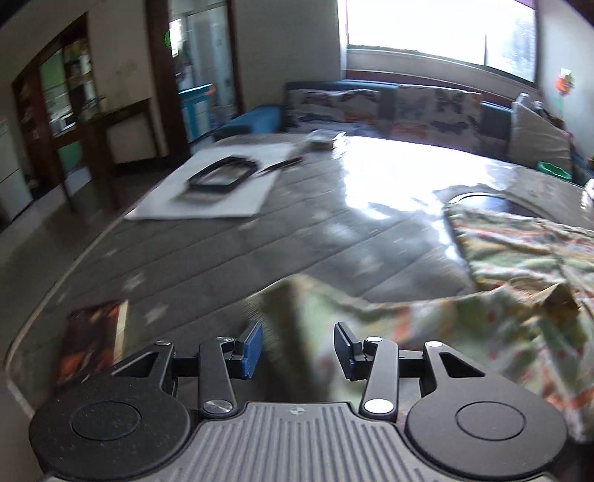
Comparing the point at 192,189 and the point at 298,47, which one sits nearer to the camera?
the point at 192,189

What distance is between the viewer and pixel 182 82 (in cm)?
305.2

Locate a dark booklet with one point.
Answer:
(92, 340)

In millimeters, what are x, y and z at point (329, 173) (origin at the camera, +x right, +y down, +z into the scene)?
(49, -138, 428)

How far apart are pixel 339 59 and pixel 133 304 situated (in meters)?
2.075

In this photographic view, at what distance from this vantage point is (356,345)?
0.107m

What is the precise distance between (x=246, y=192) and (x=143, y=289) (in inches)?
8.08

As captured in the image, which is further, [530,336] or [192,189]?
[192,189]

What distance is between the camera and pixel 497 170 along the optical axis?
1.544 feet

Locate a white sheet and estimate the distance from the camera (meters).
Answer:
(208, 193), 0.395 meters

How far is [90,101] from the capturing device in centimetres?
177.1

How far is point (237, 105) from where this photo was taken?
1.949m

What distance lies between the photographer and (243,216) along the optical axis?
1.115ft

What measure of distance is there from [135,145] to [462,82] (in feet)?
10.756

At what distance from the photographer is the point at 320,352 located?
17.1cm

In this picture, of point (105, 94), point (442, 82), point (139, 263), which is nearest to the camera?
point (139, 263)

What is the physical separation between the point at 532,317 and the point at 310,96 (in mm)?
1841

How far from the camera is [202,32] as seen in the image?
9.444ft

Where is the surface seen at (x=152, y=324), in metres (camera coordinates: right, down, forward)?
(-0.130, 0.058, 0.217)
